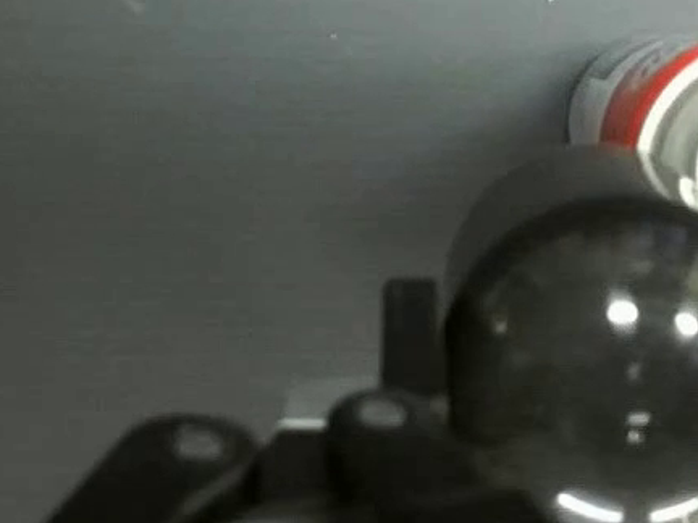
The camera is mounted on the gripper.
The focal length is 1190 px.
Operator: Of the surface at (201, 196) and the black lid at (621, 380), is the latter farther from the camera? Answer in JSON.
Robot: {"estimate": false}
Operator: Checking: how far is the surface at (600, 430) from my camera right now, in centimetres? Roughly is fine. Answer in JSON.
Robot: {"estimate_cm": 15}
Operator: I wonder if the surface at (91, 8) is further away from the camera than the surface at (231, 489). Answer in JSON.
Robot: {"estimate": true}
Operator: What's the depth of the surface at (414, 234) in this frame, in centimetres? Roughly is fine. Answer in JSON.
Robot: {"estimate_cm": 38}
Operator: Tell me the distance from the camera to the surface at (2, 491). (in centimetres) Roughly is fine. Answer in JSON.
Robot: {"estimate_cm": 41}
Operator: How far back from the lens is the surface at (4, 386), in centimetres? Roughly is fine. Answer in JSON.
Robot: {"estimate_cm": 40}
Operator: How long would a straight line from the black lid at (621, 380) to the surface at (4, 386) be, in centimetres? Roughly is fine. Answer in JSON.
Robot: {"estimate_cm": 29}
